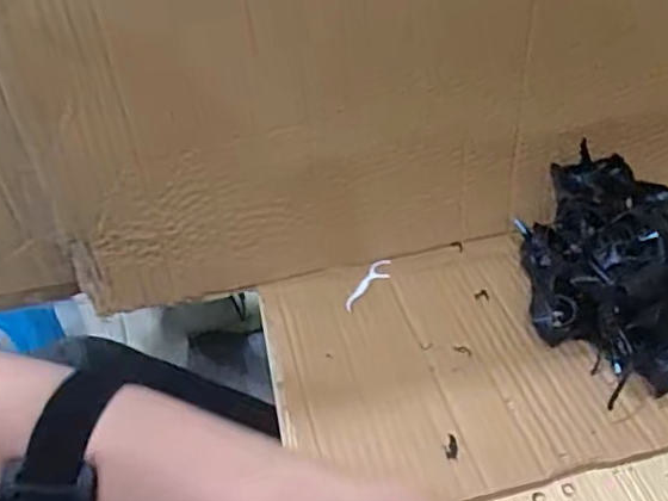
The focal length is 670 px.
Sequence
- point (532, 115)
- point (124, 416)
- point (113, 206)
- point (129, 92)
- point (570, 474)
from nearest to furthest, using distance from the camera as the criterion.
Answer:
1. point (124, 416)
2. point (570, 474)
3. point (129, 92)
4. point (113, 206)
5. point (532, 115)

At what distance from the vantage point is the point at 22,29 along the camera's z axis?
0.40m

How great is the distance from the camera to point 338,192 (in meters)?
0.52

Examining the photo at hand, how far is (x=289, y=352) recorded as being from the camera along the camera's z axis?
1.555 feet

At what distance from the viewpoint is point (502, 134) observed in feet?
1.72

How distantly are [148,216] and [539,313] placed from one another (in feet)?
0.93

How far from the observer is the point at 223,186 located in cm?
48.7

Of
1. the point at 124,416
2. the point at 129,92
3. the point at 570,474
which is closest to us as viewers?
the point at 124,416

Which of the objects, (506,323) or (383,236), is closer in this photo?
(506,323)

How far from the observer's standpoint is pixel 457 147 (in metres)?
0.52

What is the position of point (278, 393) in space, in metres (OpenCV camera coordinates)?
(-0.037, 0.095, 0.445)

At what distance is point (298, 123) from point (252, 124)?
33mm

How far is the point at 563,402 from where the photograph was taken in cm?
42.9

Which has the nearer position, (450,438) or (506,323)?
(450,438)

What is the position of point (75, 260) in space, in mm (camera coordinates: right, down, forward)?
(-187, 8, 495)

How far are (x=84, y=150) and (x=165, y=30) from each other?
105 millimetres

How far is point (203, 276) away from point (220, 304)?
29 millimetres

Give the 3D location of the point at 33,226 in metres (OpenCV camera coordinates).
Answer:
(-0.209, -0.017, 0.478)

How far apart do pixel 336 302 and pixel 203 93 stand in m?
0.18

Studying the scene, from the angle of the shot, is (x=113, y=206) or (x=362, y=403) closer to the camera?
(x=362, y=403)

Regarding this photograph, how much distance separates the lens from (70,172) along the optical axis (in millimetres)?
459

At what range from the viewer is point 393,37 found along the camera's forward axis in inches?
17.46

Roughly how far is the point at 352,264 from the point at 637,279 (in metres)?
0.22
